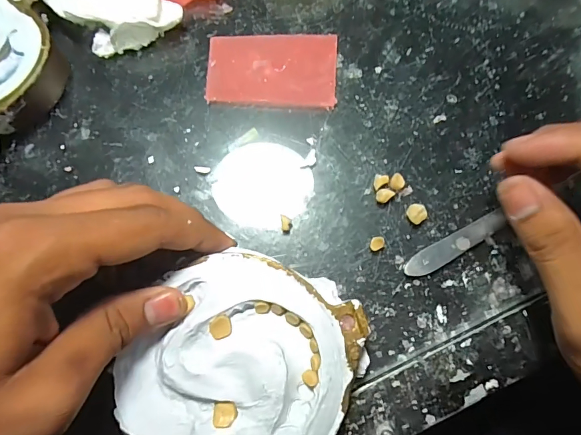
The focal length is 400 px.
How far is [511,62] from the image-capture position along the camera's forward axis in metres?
0.242

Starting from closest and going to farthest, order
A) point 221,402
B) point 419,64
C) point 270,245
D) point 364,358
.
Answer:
point 221,402 < point 364,358 < point 270,245 < point 419,64

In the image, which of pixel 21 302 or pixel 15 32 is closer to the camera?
pixel 21 302

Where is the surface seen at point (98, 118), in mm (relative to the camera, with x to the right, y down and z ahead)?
(-112, -58, 231)

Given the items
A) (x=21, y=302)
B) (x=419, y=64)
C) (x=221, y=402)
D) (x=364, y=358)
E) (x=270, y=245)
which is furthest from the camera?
(x=419, y=64)

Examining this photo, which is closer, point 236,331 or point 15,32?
point 236,331

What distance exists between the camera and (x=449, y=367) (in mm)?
210

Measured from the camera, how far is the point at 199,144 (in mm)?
229

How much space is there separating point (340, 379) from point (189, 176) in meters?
0.133

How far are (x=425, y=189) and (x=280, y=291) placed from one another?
106 millimetres

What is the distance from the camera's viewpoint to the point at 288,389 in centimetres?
17.7

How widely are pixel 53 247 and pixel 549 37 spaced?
0.955 feet

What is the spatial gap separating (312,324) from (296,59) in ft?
0.508

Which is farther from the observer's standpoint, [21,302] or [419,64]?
[419,64]

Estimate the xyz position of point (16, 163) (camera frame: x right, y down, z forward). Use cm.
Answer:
(-15.5, -3.0, 22.3)

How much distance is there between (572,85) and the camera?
0.783ft

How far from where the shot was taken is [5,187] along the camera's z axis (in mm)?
221

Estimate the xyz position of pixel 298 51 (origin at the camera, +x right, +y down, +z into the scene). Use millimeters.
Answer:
(5, -100, 238)

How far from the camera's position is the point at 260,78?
0.235 m

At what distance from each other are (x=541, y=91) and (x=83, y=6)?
0.883 ft

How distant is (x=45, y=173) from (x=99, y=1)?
100mm

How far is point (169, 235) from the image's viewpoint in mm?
160

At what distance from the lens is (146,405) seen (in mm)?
180
